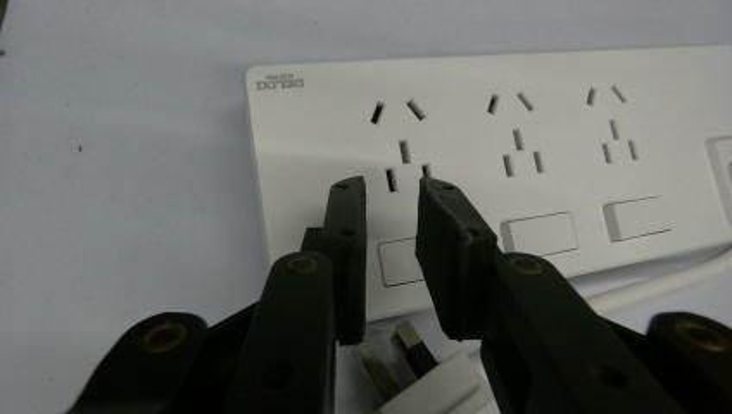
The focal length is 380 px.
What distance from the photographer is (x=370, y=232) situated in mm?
119

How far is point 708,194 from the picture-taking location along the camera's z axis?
5.89 inches

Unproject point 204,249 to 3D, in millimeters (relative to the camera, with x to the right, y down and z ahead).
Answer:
(-56, 15, 130)

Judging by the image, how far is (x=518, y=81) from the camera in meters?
0.139

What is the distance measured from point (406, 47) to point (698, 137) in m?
0.126

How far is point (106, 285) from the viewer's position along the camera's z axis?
122 mm

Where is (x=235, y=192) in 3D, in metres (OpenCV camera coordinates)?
(-0.047, -0.005, 0.135)

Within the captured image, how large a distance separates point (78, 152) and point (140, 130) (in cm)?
2.1

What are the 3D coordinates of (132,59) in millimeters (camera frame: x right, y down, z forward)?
(-84, -53, 135)

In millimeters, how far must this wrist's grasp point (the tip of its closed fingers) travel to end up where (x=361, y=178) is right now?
19

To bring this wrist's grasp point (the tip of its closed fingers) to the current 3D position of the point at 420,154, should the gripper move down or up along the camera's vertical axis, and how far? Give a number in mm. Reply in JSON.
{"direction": "up", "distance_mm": 24}

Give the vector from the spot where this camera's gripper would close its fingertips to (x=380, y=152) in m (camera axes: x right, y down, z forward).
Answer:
(-0.005, -0.024, 0.011)

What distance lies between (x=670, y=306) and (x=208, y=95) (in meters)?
0.216

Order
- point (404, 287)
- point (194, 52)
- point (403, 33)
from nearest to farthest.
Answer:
point (404, 287), point (194, 52), point (403, 33)

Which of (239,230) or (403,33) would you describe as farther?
(403,33)

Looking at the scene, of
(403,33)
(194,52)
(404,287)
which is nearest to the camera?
(404,287)

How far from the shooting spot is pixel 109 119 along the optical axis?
13.0 centimetres

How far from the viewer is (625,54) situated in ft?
0.500

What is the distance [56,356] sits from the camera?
0.380 feet

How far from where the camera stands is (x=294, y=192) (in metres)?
0.116

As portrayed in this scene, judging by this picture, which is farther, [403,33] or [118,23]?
[403,33]

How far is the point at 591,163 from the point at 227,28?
5.86 inches

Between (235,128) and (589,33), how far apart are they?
173mm

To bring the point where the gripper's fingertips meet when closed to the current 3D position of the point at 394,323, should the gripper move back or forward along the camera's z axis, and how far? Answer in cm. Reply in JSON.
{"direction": "forward", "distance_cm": 2.2}

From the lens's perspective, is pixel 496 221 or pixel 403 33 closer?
pixel 496 221

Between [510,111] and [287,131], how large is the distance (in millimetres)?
80

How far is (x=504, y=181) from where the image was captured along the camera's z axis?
0.131 m
